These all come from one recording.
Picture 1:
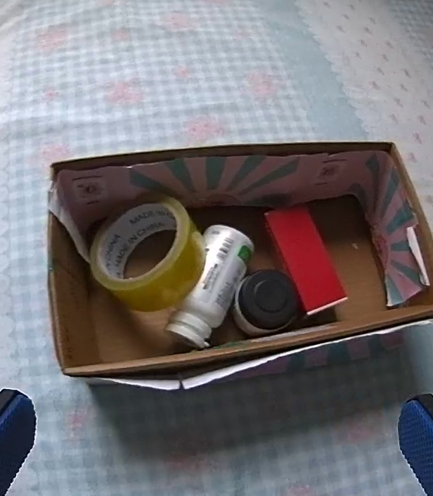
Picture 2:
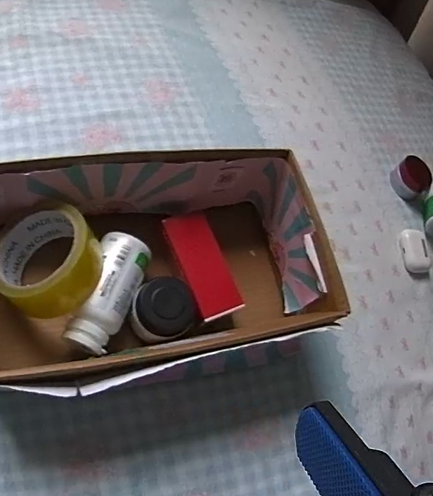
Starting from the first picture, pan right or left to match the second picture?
right
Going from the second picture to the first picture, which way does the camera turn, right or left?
left
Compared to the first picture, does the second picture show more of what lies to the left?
no
